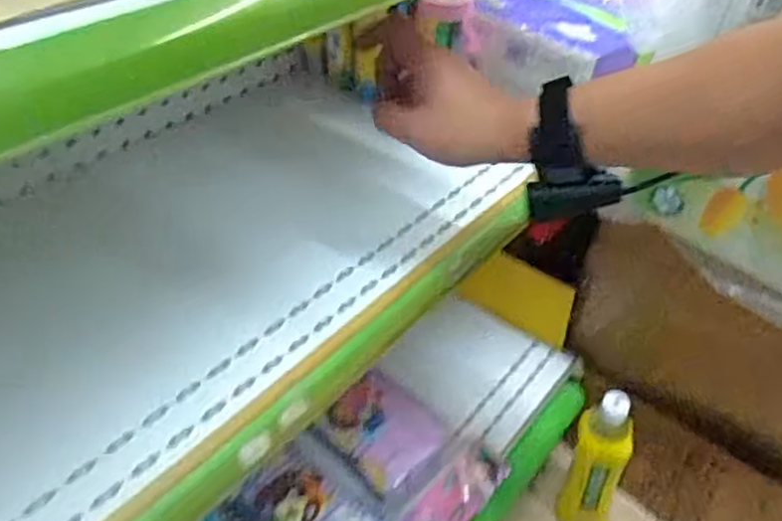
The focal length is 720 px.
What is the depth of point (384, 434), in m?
0.757
